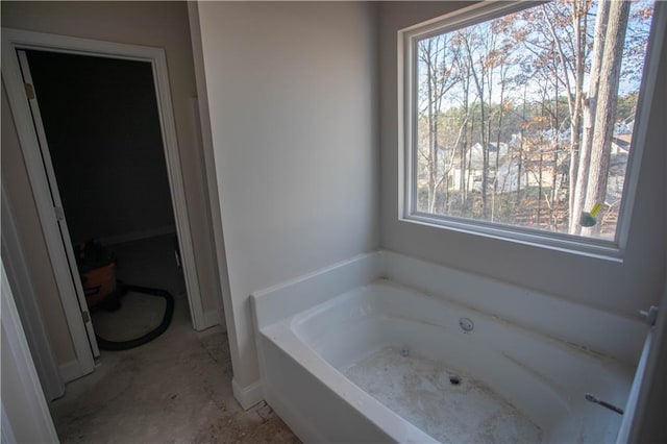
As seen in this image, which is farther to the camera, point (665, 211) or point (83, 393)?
point (83, 393)

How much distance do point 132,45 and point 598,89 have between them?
8.76ft

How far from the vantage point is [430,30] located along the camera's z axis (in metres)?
1.97

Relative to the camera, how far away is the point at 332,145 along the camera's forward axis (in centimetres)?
200

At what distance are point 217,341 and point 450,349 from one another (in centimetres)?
173

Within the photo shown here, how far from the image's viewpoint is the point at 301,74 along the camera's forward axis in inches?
70.1

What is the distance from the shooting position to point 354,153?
214 cm

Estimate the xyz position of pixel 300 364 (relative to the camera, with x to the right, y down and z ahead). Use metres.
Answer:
(-0.15, 0.67, 1.47)

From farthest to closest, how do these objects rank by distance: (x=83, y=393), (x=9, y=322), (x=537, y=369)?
(x=83, y=393)
(x=537, y=369)
(x=9, y=322)

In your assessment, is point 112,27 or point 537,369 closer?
point 537,369

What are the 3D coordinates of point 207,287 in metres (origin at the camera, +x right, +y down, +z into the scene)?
(-1.06, 0.55, 2.63)

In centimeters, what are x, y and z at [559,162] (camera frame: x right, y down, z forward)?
(118, -31, 163)

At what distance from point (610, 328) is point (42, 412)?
99.3 inches

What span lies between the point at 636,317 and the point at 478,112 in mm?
1286

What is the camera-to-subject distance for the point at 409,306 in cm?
217

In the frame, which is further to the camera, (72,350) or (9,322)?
(72,350)

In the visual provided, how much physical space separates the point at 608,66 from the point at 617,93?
0.43 ft

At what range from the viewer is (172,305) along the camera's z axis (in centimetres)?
291

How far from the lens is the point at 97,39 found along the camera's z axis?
1921 millimetres

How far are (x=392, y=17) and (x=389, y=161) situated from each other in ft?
3.02

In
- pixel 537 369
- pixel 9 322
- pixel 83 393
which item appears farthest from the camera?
pixel 83 393

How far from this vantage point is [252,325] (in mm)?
1800

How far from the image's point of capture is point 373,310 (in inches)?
87.7
